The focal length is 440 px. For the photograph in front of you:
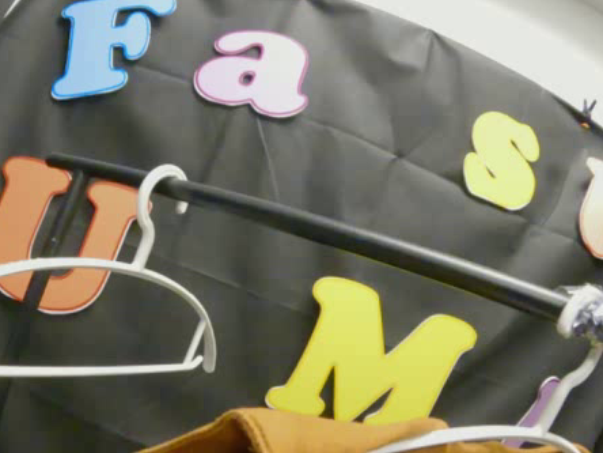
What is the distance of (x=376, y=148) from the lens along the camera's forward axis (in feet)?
2.563

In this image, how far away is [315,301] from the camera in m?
0.692

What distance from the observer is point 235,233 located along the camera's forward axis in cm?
70.5

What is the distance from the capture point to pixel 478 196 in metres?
0.770

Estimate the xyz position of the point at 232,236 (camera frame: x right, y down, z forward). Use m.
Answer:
(-0.111, 0.017, 0.703)

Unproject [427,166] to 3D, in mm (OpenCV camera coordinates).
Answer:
(236, -127, 779)

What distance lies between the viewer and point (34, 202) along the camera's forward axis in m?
0.664

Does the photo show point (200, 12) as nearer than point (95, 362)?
No

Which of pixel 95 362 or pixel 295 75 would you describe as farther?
pixel 295 75

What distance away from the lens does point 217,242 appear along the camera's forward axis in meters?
0.698

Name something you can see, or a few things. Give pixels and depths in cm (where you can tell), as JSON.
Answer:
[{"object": "empty hanger", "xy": [33, 324]}, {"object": "black rail", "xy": [399, 256], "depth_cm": 23.4}]

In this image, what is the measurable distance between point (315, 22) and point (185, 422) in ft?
2.997

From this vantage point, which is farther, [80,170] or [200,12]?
[200,12]

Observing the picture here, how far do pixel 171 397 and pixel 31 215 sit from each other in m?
0.440

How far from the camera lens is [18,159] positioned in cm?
67.4

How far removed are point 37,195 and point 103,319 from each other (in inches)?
11.21

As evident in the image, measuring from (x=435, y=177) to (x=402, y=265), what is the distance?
1.930ft

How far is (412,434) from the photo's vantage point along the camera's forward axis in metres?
0.150
